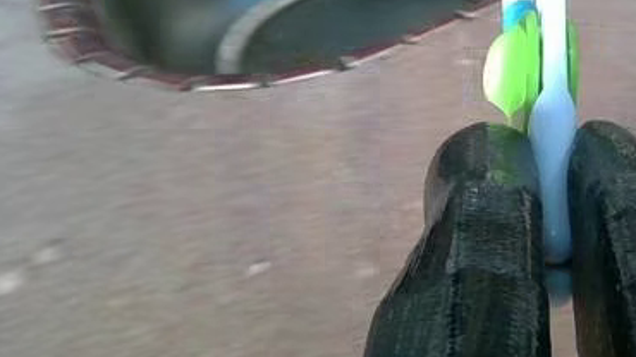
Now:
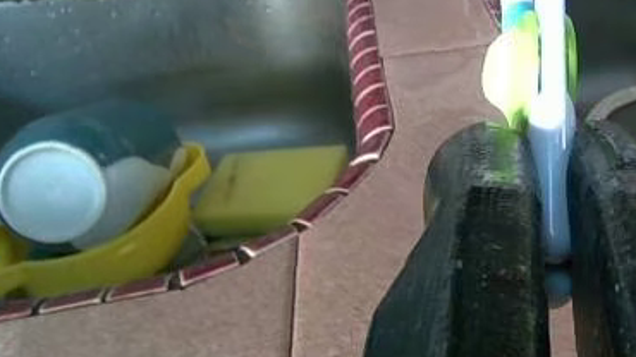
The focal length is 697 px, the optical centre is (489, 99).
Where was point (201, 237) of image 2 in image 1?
out of view
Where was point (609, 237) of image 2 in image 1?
on the gripper
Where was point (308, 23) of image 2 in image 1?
out of view
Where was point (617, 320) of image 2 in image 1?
on the gripper
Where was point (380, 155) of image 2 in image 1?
out of view
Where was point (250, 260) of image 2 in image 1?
out of view
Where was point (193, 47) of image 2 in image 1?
out of view
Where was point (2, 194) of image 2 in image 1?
out of view
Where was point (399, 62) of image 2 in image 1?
out of view
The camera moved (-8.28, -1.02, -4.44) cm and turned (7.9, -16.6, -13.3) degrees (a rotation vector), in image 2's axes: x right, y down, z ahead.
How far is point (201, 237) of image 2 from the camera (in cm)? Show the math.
Same point in image 1: out of view, so can't triangulate
Depth by eye: about 43.7 cm
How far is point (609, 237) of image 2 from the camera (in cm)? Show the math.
Same point in image 1: it moves with the camera, so can't triangulate
Depth by eye: about 7.0 cm
